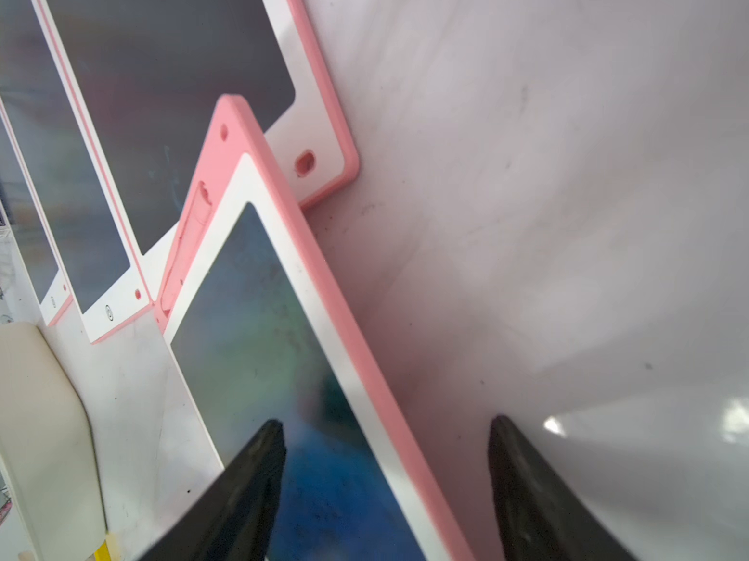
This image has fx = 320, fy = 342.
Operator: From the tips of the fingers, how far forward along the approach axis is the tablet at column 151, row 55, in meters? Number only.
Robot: 0.106
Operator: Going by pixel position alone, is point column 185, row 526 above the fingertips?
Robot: no
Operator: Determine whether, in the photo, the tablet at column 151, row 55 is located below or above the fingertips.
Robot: above
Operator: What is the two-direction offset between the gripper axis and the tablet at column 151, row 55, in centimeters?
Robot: 10.8 left, 10.1 up
